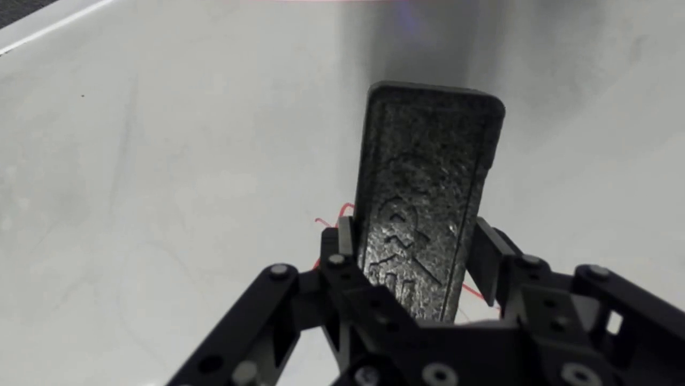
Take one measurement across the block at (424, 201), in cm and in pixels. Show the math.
Actual span ≈ 5.0 cm
Opposite edges: (356, 193), (478, 208)
Span in the image = √((478 − 356)² + (208 − 193)²) = 123 px
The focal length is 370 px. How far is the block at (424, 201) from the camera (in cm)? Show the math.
Depth = focal length × actual span ÷ span in the image = 370 × 5.0 ÷ 123 = 15.0 cm
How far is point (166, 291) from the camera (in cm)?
26.5
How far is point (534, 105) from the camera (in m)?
0.209
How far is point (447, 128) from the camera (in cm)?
14.5
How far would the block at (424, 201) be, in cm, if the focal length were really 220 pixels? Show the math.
Depth = focal length × actual span ÷ span in the image = 220 × 5.0 ÷ 123 = 8.9 cm
